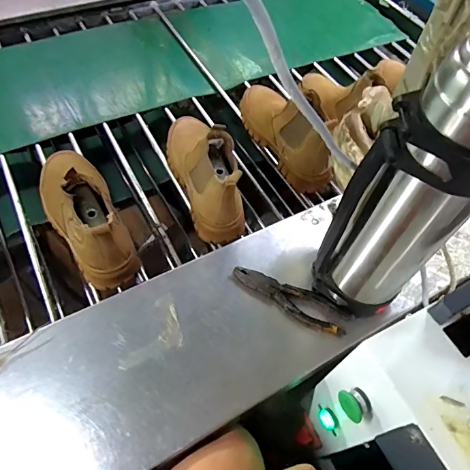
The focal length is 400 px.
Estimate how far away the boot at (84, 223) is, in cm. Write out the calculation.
Edge pixels: (53, 153), (117, 289)
Actual span ~ 23.8 cm
Apparent span = sqrt((117 - 53)**2 + (289 - 153)**2) = 150 px
Distance from the camera = focal length * actual span / apparent span = 400 * 23.8 / 150 = 63.5 cm
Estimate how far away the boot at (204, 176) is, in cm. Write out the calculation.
Edge pixels: (185, 116), (234, 240)
Actual span ~ 23.5 cm
Apparent span = sqrt((234 - 185)**2 + (240 - 116)**2) = 133 px
Distance from the camera = focal length * actual span / apparent span = 400 * 23.5 / 133 = 70.7 cm
